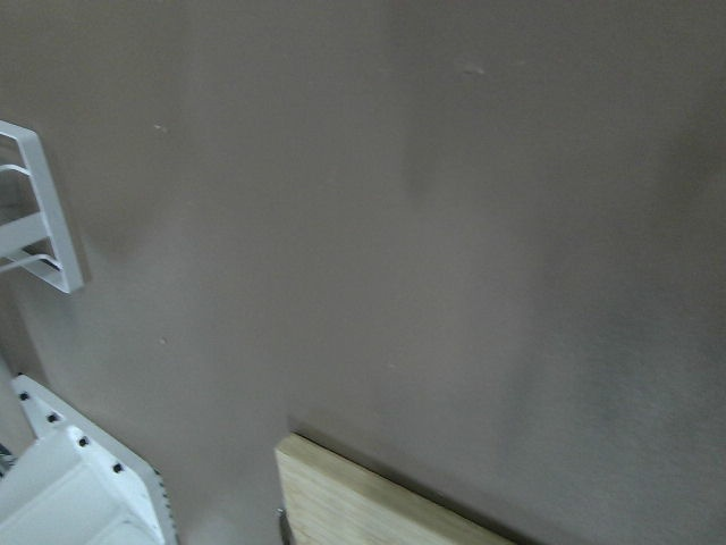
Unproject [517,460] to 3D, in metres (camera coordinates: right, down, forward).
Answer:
(0.073, 0.091, 0.251)

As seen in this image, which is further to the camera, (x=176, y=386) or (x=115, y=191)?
(x=176, y=386)

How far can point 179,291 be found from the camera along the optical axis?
0.35m

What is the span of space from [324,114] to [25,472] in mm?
605

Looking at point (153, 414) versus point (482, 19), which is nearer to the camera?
point (482, 19)

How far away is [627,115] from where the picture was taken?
0.16m

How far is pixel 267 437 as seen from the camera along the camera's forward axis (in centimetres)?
37.9

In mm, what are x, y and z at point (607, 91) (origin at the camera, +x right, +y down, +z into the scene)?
(73, -54, 158)

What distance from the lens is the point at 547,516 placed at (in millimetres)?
257

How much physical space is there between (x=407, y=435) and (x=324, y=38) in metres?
0.20

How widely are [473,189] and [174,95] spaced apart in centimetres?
16.3

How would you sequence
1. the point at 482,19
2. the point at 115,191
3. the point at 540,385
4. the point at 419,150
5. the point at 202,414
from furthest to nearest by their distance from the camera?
the point at 202,414, the point at 115,191, the point at 540,385, the point at 419,150, the point at 482,19

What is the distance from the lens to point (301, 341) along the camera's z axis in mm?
303

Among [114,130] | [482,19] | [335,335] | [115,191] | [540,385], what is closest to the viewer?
[482,19]

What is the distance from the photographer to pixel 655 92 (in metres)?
0.15

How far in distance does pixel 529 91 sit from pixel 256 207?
15.0 cm

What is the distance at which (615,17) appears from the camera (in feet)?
0.49

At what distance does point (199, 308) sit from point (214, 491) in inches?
8.80

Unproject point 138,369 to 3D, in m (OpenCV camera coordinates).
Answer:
(-0.193, 0.085, 0.450)

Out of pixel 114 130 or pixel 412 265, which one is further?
pixel 114 130

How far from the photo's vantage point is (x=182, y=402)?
17.00 inches

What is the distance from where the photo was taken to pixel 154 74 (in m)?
0.27

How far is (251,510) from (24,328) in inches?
13.10
